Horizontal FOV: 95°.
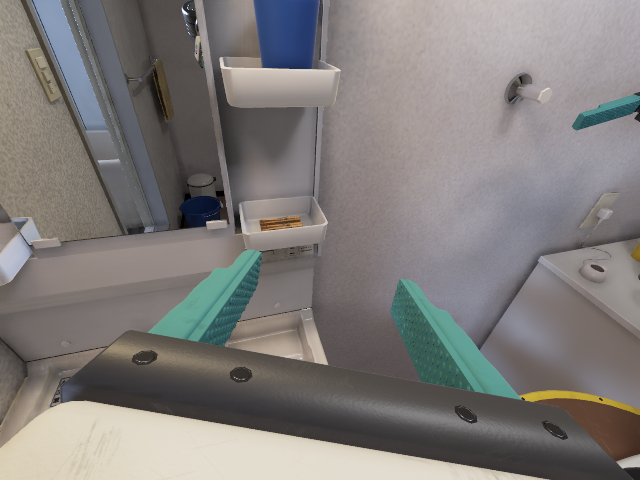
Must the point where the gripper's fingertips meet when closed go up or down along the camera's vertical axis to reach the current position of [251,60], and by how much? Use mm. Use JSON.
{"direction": "up", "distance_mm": 266}

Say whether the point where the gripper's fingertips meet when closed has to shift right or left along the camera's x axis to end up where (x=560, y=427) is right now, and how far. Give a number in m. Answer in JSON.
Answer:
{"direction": "right", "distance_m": 0.050}

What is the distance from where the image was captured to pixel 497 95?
561 millimetres

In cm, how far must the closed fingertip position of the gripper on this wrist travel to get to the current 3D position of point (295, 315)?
58.4

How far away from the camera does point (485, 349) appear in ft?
4.041

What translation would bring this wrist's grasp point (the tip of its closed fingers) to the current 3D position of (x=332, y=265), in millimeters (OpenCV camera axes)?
(26, 35, 528)

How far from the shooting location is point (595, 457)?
0.199ft

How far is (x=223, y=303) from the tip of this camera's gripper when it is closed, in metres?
0.083

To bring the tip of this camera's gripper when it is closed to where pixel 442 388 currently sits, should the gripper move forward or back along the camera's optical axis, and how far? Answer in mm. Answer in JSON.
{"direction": "back", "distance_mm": 112}

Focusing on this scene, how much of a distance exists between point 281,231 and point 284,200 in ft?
0.323

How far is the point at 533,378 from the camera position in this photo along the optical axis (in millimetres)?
1032

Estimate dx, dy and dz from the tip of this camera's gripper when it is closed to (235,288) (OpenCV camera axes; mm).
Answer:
(-41, -6, -58)

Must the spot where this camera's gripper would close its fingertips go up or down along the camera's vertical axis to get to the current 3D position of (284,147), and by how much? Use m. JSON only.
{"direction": "up", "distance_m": 0.179}

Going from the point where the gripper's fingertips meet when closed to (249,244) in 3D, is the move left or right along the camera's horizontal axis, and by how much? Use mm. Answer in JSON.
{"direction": "left", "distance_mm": 113}

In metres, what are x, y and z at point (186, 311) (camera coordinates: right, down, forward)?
(-0.046, 0.025, 0.101)

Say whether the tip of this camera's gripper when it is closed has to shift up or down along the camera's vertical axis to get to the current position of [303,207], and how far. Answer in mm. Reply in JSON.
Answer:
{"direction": "up", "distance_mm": 88}

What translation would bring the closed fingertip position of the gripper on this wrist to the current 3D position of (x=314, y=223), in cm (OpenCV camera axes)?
(-1.5, -5.7, 34.8)

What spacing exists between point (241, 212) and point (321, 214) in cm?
13.3

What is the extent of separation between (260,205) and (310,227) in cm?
11.7

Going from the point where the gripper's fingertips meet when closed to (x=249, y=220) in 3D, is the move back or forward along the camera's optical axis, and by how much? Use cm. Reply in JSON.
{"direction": "forward", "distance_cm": 34.6}
